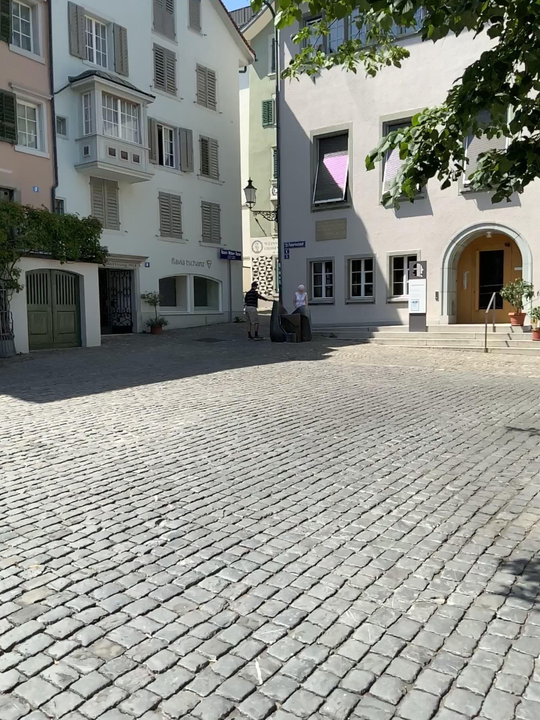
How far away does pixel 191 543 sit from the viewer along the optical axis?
3760 mm

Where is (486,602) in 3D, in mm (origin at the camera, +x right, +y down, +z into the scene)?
(1048, 1187, 2918)

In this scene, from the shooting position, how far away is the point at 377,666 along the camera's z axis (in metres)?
2.46

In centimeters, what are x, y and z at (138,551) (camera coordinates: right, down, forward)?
(-81, 117, 364)

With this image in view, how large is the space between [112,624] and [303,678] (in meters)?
0.97

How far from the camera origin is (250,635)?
2691 millimetres

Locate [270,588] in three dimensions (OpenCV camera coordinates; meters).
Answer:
(-0.01, 1.20, 3.12)

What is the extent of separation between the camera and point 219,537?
383cm

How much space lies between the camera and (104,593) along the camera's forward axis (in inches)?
123

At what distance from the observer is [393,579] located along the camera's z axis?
125 inches

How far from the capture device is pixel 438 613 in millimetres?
2830

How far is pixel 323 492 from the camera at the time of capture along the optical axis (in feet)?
15.2

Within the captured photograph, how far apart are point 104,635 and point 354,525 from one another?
1.79 metres

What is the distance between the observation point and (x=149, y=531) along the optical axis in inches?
155
